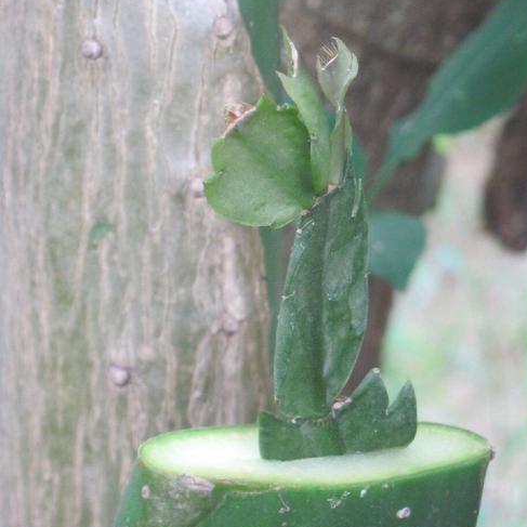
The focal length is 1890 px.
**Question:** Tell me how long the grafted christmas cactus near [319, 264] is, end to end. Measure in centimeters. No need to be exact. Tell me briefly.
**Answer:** About 6 cm, I think.

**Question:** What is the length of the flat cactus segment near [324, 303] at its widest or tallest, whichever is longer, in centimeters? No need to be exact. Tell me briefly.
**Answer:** Maybe 4 cm.

